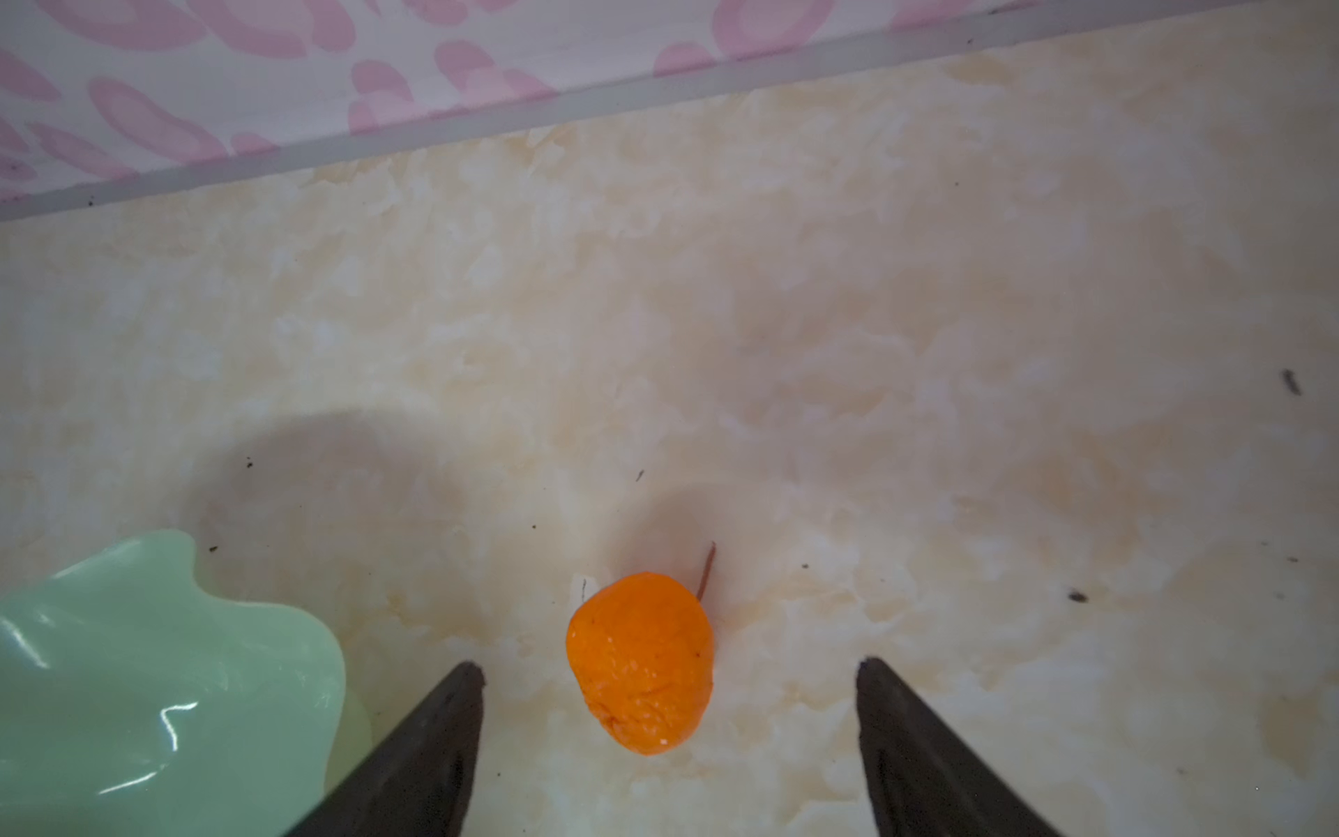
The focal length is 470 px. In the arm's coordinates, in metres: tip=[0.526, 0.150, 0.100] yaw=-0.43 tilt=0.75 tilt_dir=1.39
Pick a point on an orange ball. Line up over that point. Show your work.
Orange ball: pixel (639, 635)
Going straight down, the gripper lands at: (697, 638)
Error right in the picture ≈ -0.017 m
Error up in the picture ≈ 0.001 m
Picture right, in the arm's axes = (cos(yaw), sin(yaw)) = (cos(-0.43), sin(-0.43)) = (0.909, -0.417)
Picture up, in the arm's axes = (-sin(yaw), cos(yaw)) = (0.417, 0.909)
Move = error right * picture right + error up * picture up = -0.017 * (0.909, -0.417) + 0.001 * (0.417, 0.909) = (-0.015, 0.008) m
Goal = tip + move = (0.526, 0.150) + (-0.015, 0.008) = (0.511, 0.158) m
Distance to move = sqrt((-0.015)^2 + 0.008^2) = 0.017 m
Lined up to begin with (within 0.02 m)? 0.017 < 0.02, so yes
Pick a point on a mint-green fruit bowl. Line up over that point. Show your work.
Mint-green fruit bowl: pixel (174, 695)
Going straight down, the gripper lands at: (697, 638)
Error right in the picture ≈ -0.226 m
Error up in the picture ≈ -0.031 m
Picture right, in the arm's axes = (cos(yaw), sin(yaw)) = (cos(-0.43), sin(-0.43)) = (0.909, -0.417)
Picture up, in the arm's axes = (-sin(yaw), cos(yaw)) = (0.417, 0.909)
Move = error right * picture right + error up * picture up = -0.226 * (0.909, -0.417) + (-0.031) * (0.417, 0.909) = (-0.218, 0.066) m
Goal = tip + move = (0.526, 0.150) + (-0.218, 0.066) = (0.308, 0.216) m
Distance to move = sqrt((-0.218)^2 + 0.066^2) = 0.228 m
Lined up to begin with (within 0.02 m)? 0.228 >= 0.02, so no
